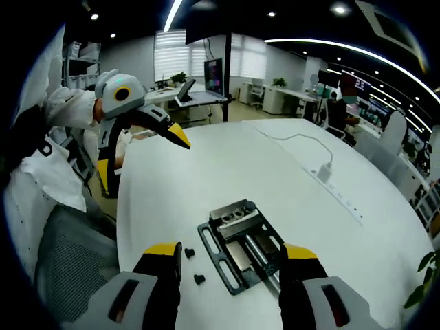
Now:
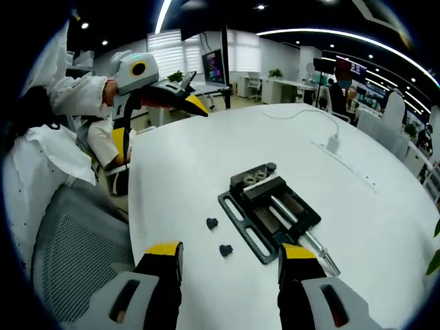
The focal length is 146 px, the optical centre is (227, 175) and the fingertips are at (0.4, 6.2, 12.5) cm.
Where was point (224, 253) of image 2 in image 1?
[197, 281]
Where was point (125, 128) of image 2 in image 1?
[109, 159]
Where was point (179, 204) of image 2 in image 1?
[162, 228]
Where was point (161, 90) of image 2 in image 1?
[146, 115]
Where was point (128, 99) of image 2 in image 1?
[113, 124]
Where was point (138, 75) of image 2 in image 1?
[122, 100]
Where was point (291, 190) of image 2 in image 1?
[270, 226]
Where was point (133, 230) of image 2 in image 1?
[120, 245]
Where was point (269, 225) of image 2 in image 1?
[240, 263]
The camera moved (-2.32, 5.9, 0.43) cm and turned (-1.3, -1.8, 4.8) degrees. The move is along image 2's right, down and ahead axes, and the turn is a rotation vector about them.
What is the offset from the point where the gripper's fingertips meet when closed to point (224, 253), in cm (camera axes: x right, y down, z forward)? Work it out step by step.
Same point in image 1: (197, 281)
Lens distortion: too large to triangulate
Depth ~ 18.4 cm
Right of the camera ~ -0.4 cm
Down from the camera ~ 10.9 cm
Offset = (right, down, depth) - fingertips = (-0.4, 10.9, 18.4) - (0.4, 6.2, 12.5) = (-0.8, 4.7, 5.9) cm
Between the fingers? no
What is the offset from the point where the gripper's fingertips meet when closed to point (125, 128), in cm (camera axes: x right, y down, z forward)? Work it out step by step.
Same point in image 1: (109, 159)
Lens distortion: too large to triangulate
Depth ~ 16.7 cm
Right of the camera ~ -14.9 cm
Down from the camera ~ -6.9 cm
Offset = (right, down, depth) - fingertips = (-14.9, -6.9, 16.7) - (0.4, 6.2, 12.5) = (-15.3, -13.1, 4.2) cm
Between the fingers? no
